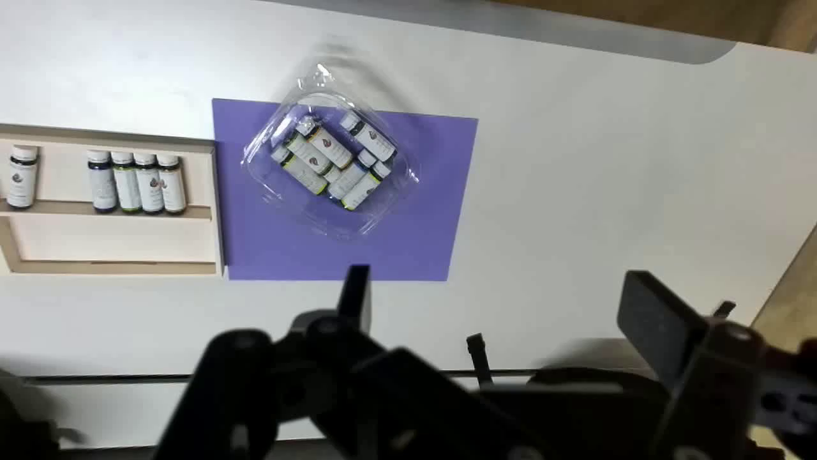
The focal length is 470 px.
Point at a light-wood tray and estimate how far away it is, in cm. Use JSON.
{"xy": [115, 237], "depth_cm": 61.4}
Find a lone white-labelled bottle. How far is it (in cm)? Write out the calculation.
Pixel: (23, 177)
Edges: (21, 208), (25, 145)
Size in the image = √((25 − 21)² + (208 − 145)²) = 63 px
Physical size ≈ 7.7 cm
Depth = focal length × physical size / size in the image = 470 × 7.7 / 63 = 57.4 cm
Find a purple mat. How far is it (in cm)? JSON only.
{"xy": [415, 243], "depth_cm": 70.2}
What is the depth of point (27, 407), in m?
0.734
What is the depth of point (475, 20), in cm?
56.2
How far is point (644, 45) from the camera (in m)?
0.616
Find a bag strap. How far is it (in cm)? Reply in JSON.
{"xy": [480, 361], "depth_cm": 84.1}
